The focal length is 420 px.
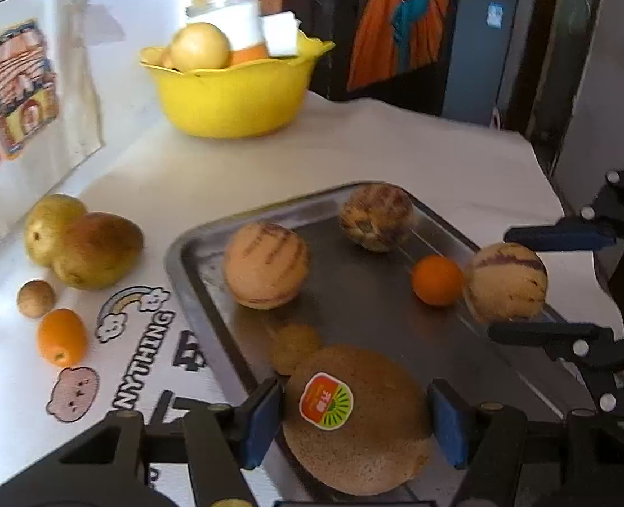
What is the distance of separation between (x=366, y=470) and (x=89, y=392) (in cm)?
16.7

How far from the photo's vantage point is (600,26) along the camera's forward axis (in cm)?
107.8

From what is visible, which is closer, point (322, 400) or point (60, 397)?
point (322, 400)

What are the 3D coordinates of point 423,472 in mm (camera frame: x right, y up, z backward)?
(52, -105, -175)

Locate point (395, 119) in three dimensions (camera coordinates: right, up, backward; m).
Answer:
(0.104, 0.175, -0.516)

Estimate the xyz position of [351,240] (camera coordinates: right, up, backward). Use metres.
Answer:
(0.029, 0.010, -0.314)

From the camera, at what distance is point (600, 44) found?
109.8 centimetres

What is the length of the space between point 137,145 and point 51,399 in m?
0.328

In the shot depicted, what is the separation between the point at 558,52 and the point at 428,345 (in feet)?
7.577

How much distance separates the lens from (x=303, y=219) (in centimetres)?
33.1

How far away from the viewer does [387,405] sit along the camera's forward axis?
0.131 metres

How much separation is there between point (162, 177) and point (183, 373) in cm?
23.4

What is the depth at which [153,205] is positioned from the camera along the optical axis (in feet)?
1.156

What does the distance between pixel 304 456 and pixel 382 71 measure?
996 mm

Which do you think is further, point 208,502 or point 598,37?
point 598,37

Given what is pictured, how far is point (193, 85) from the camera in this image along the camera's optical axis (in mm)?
375

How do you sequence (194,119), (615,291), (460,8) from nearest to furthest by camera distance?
(194,119) → (615,291) → (460,8)

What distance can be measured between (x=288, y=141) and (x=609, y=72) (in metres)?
1.290

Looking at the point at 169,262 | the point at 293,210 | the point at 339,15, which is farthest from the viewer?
the point at 339,15

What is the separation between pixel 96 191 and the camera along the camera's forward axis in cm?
37.5

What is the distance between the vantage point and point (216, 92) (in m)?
0.382

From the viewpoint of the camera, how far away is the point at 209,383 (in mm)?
216

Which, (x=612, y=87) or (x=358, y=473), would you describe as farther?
(x=612, y=87)
